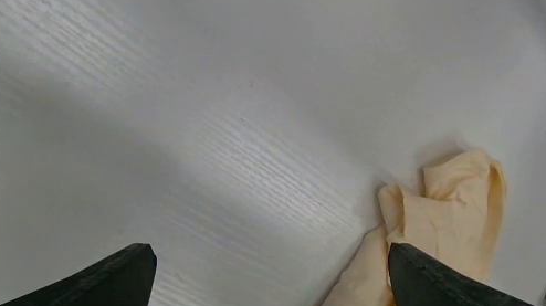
Advance the TCP 5 cm along its approach direction: would it remain short of the fabric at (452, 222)?
a: No
b: Yes
Answer: b
The fabric, left of the hand or right of it?
a: left
b: right
Answer: b
